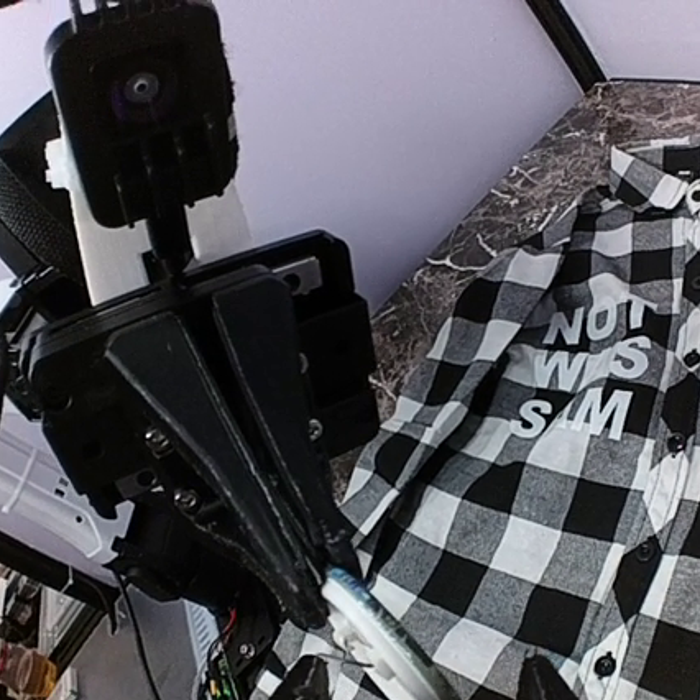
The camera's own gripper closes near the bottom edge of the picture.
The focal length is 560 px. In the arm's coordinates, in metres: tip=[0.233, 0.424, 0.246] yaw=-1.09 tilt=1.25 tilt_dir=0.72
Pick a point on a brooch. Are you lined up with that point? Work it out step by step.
Brooch: pixel (391, 653)
Spot straight below the gripper: (423, 681)
Offset right in the image ≈ 0.006 m (measured parallel to the ground, though from here the point appears left of the landing spot)
Offset up in the image ≈ 0.001 m
Image right, in the arm's axes = (cos(yaw), sin(yaw)) = (cos(-1.09), sin(-1.09)) = (0.462, -0.887)
Image up, in the arm's axes = (-sin(yaw), cos(yaw)) = (0.887, 0.462)
Move = offset right × image right + offset up × image up = 0.006 × (0.462, -0.887) + 0.001 × (0.887, 0.462) = (0.004, -0.005) m
Goal = tip + move = (0.233, 0.424) + (0.004, -0.005) = (0.237, 0.419) m
Length of the move = √(0.004² + (-0.005)²) = 0.006 m
Lined up (within 0.02 m)? 0.006 < 0.02, so yes
